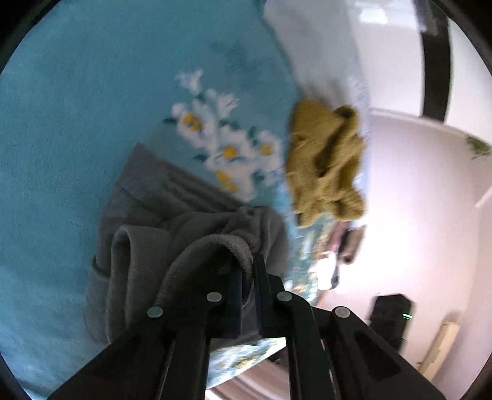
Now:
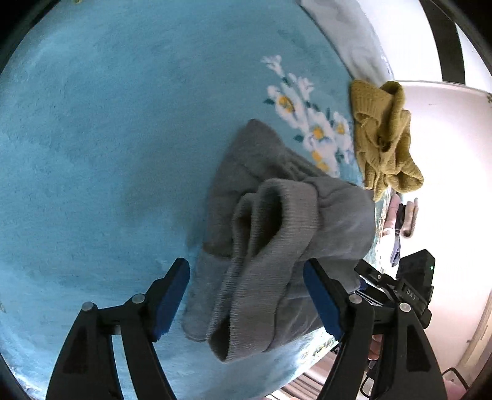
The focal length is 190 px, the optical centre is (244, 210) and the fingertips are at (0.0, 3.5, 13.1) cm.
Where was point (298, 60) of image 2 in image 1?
[226, 76]
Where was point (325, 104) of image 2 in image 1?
[250, 122]
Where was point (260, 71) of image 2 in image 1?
[168, 88]
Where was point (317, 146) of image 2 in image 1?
[226, 166]
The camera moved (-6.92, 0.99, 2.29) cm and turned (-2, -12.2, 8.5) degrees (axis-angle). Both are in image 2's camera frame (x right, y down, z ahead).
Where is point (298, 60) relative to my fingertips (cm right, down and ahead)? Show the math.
In image 1: (226, 76)
Lens distortion: too large to triangulate
Estimated depth ≈ 16.8 cm
Right of the camera ≈ 6.4 cm
Down from the camera ≈ -17.9 cm
Offset = (right, down, depth) - fingertips = (6.4, -17.9, 16.8) - (0.0, 3.5, 13.1) = (6.4, -21.4, 3.7) cm
Is that point where the fingertips would close? no
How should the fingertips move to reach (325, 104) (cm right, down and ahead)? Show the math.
In image 1: (250, 122)
Lens distortion: too large to triangulate
Estimated depth ≈ 21.1 cm
Right of the camera ≈ 10.9 cm
Down from the camera ≈ -14.4 cm
Offset = (right, down, depth) - fingertips = (10.9, -14.4, 21.1) - (0.0, 3.5, 13.1) = (10.9, -17.9, 8.0) cm
Is that point where the fingertips would close? no
